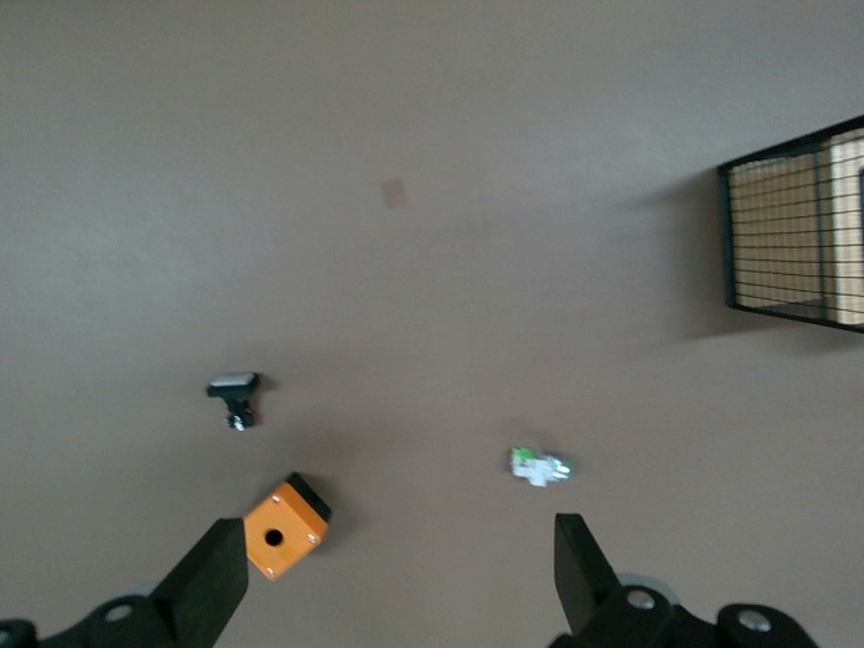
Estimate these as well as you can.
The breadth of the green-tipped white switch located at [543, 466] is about 3.7 centimeters.
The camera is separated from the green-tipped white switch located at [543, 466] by 58.0 centimeters.
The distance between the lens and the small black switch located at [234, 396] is 57.3 centimeters.
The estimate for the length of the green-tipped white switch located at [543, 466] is 7.0 centimeters.
